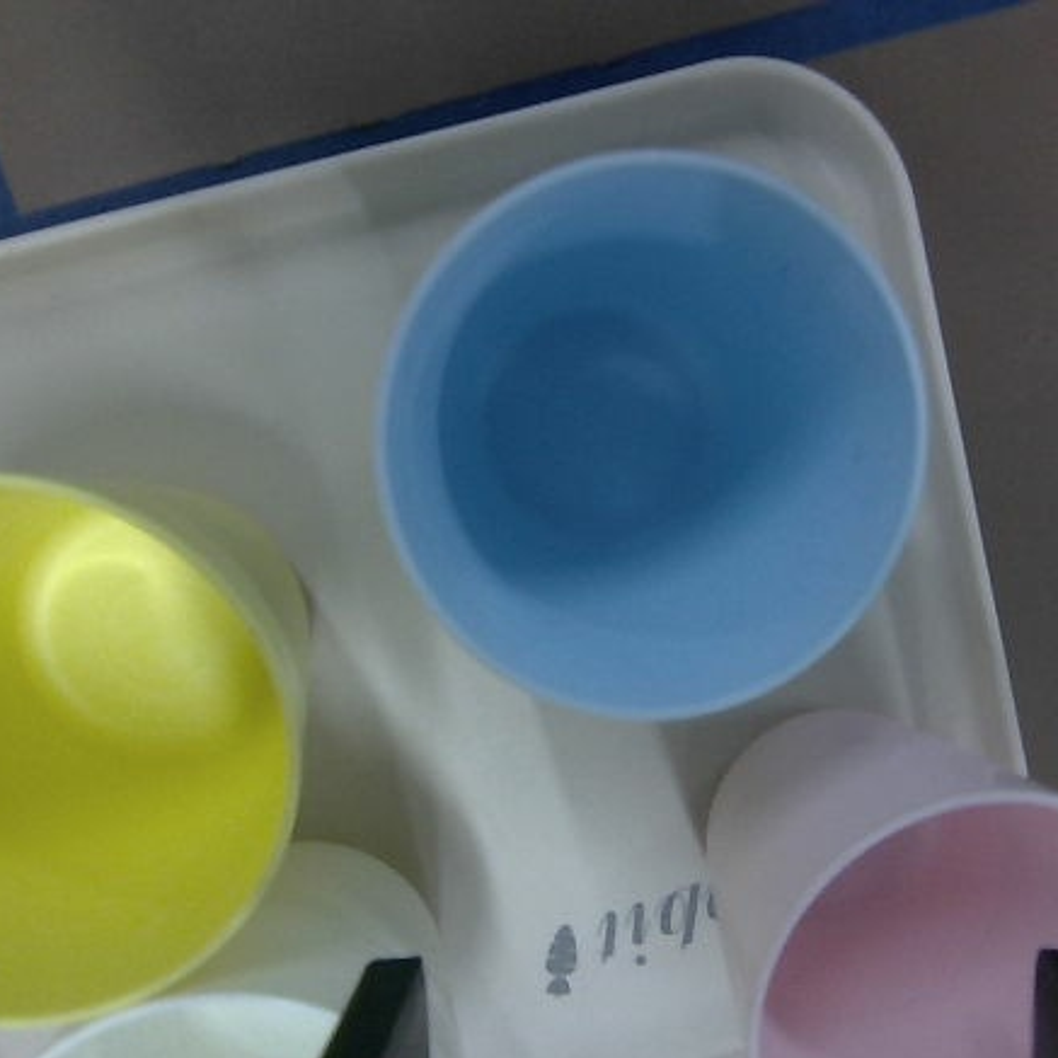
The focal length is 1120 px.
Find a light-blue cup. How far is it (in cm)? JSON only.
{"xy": [657, 437], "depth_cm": 23.0}
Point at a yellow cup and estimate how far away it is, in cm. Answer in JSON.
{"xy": [64, 754], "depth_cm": 21.0}
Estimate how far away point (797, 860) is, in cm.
19.1
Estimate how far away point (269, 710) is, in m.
0.223
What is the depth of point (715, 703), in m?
0.162
